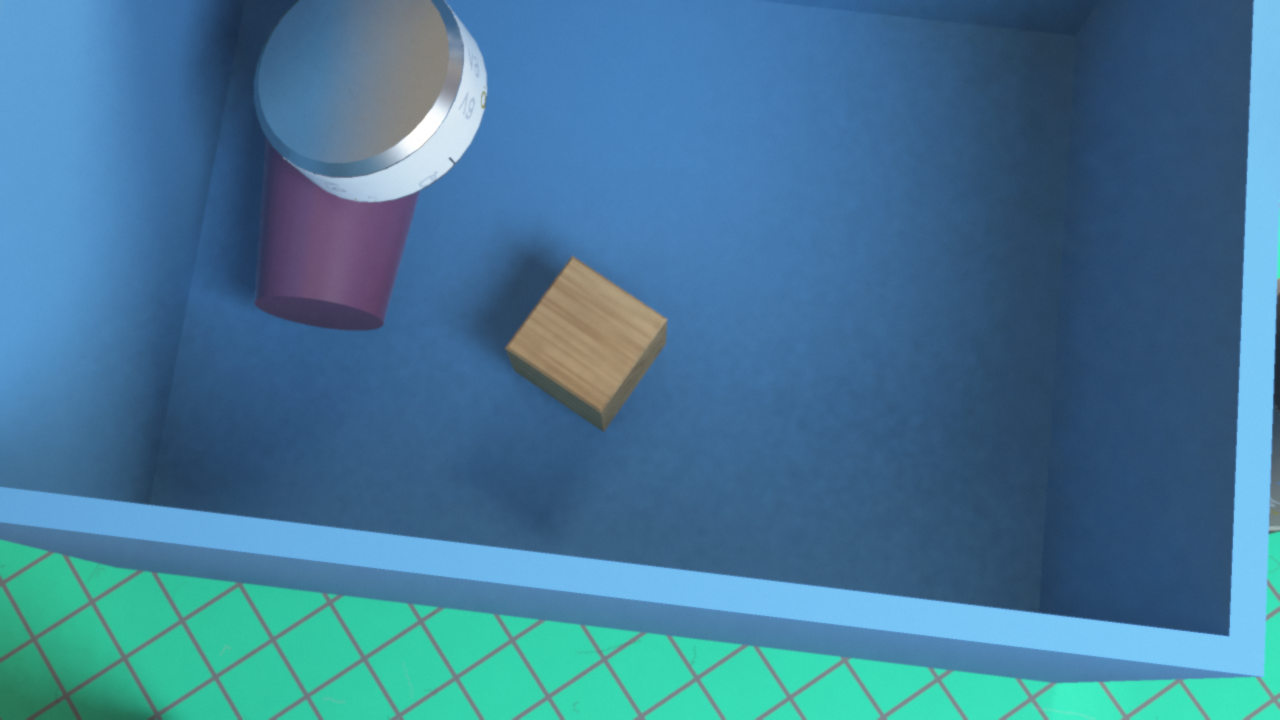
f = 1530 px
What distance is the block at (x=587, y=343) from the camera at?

62.0 cm, roughly.

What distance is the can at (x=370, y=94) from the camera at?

56.8 cm, roughly.

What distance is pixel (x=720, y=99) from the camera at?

69.3 cm, roughly.

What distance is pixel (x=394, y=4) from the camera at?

57.6 cm, roughly.

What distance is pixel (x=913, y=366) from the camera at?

66.6 cm, roughly.

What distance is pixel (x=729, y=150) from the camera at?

68.8 cm, roughly.

